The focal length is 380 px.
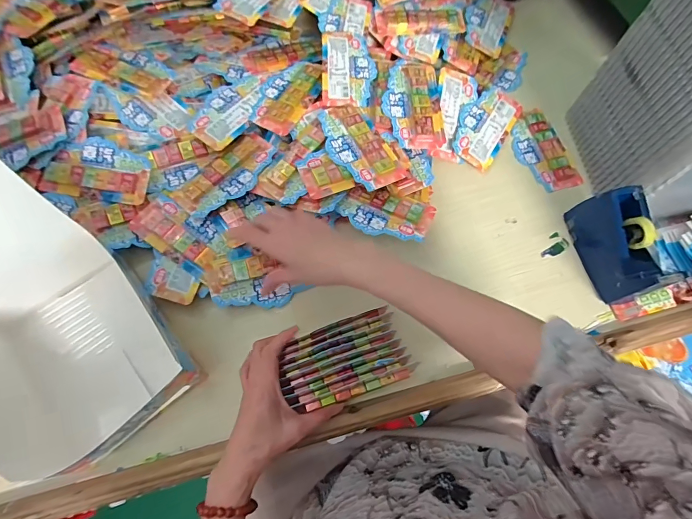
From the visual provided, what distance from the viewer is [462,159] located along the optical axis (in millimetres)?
561

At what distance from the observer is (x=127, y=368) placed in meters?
0.439

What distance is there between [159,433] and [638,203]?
2.058ft

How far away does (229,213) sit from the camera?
19.35 inches

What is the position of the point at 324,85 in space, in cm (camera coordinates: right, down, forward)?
(-3.1, -25.1, 53.9)

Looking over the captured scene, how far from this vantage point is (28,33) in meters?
0.524

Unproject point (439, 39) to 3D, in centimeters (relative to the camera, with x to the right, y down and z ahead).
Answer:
(15.2, -36.1, 61.5)

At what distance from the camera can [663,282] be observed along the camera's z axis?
423mm

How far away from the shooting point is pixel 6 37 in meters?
0.514

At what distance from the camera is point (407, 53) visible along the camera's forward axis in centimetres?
60.3

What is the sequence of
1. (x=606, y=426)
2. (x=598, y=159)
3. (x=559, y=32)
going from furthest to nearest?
(x=559, y=32) > (x=598, y=159) > (x=606, y=426)

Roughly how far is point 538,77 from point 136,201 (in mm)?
698

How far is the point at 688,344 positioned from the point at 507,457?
0.291 m

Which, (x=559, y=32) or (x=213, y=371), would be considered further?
(x=559, y=32)

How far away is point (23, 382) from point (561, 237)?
27.10 inches

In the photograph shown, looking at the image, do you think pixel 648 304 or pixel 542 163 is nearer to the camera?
pixel 648 304

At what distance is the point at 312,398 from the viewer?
0.411m

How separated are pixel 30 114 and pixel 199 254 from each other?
0.973 feet

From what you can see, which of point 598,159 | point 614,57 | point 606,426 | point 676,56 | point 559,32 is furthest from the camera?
point 559,32

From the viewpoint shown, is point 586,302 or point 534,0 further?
point 534,0

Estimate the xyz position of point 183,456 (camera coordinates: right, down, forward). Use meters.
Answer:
(-0.175, 0.211, 0.403)

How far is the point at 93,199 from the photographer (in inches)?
18.96

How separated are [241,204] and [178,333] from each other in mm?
181
